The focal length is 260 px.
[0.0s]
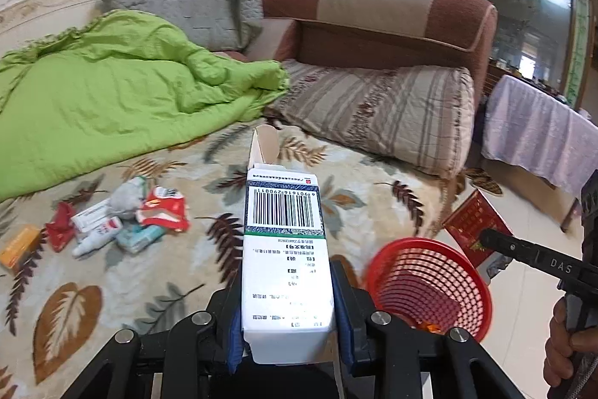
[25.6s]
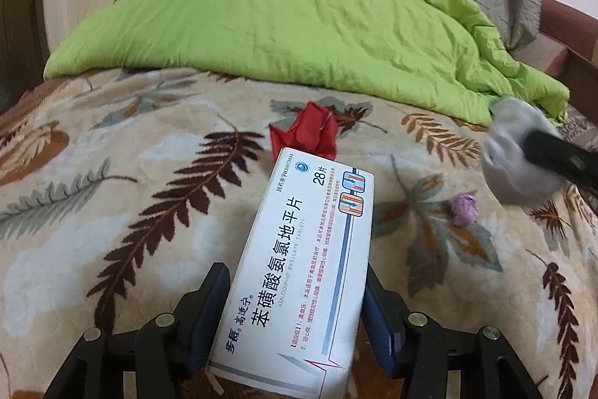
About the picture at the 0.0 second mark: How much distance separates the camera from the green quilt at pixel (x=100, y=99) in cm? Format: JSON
{"result_cm": 54}
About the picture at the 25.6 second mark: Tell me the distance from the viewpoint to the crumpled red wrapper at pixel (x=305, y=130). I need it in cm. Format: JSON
{"result_cm": 23}
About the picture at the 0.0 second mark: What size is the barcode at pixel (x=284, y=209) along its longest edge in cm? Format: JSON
{"result_cm": 3}
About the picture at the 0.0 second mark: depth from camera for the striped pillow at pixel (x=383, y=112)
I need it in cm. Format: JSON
{"result_cm": 63}
